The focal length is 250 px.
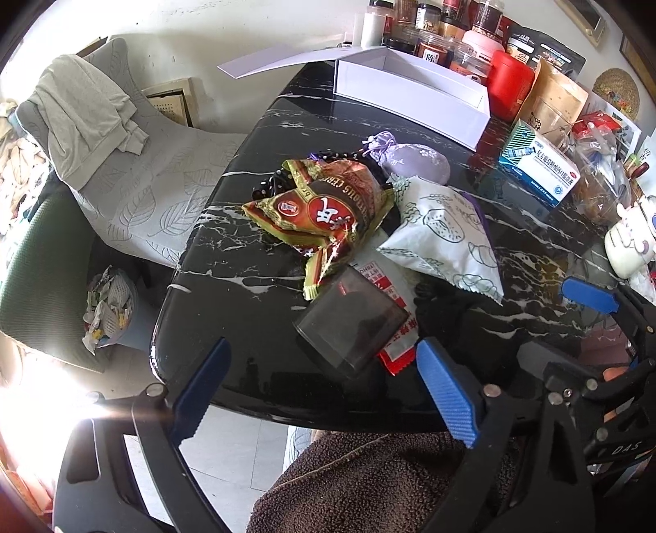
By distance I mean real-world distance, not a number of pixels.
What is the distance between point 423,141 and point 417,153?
11.2 centimetres

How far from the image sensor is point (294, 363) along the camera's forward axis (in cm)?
14.7

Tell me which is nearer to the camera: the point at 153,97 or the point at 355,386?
the point at 355,386

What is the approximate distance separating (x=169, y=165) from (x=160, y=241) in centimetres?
27.6

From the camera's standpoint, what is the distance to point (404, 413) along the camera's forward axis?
0.136 m

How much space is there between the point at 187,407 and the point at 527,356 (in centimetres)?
23.6

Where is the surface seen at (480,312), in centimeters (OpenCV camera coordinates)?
(12.3, 3.8, 17.0)

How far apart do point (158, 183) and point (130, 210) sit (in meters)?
0.113

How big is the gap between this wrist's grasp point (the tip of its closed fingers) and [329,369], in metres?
0.034

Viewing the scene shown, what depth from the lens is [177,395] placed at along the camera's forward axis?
65 mm

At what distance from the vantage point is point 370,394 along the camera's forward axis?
0.140 m

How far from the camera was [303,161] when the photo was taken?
0.493 feet

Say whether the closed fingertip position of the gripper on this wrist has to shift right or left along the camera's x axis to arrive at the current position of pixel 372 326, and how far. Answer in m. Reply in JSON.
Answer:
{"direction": "right", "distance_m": 0.025}

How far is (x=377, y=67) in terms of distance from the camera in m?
0.394

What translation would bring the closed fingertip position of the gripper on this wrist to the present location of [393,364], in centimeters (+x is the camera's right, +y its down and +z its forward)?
(4.4, 2.8, 1.5)

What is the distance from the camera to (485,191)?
24.2 centimetres

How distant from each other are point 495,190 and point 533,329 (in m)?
0.174

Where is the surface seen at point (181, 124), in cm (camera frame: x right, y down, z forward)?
(-54.0, -52.8, 73.7)

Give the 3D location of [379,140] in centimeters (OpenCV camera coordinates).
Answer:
(5.3, -11.8, 21.7)

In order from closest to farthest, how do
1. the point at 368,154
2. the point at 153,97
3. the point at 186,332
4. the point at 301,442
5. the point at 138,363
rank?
the point at 186,332
the point at 368,154
the point at 301,442
the point at 153,97
the point at 138,363

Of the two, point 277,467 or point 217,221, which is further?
point 277,467

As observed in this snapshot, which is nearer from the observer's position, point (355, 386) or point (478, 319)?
point (355, 386)

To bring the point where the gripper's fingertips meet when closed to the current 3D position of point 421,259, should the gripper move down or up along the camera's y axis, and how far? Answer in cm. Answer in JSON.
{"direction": "up", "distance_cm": 3.7}

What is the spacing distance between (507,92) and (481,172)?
314 mm

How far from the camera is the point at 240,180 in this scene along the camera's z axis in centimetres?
21.8

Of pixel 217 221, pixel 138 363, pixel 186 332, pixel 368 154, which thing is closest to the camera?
pixel 186 332

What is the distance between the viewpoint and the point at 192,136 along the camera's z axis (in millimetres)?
697
